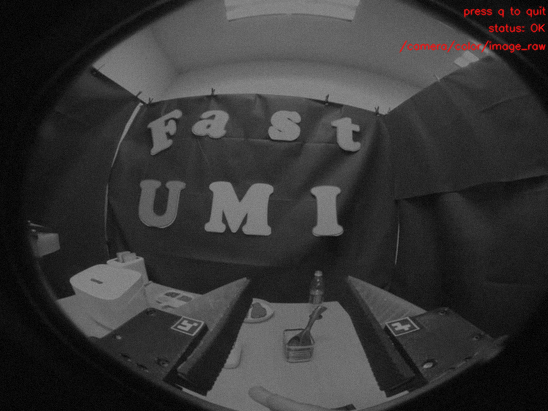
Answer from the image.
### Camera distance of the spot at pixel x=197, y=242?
89.3 cm

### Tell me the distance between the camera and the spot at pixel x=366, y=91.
118.9 cm

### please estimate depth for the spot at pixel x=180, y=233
88.6 cm

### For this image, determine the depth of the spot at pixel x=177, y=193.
92.0 cm

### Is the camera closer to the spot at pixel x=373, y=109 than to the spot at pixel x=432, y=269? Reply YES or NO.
NO

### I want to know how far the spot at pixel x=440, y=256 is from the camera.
53.7 cm

